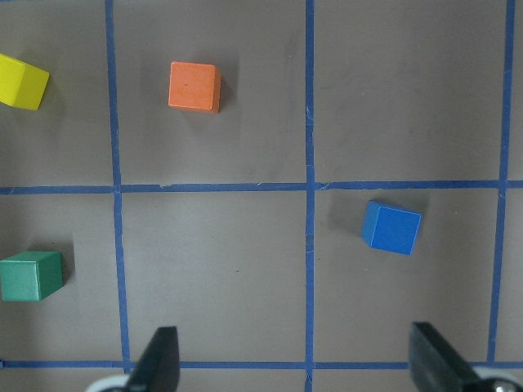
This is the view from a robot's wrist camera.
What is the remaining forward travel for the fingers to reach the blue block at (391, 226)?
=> 0.268 m.
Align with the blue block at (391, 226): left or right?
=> Right.
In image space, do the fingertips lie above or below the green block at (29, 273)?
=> Below.
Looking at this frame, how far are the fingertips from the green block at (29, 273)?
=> 0.409 m.
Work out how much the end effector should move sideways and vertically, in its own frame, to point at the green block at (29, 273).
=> Left by 0.289 m; down by 0.066 m.
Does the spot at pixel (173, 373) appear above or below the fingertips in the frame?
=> Below.
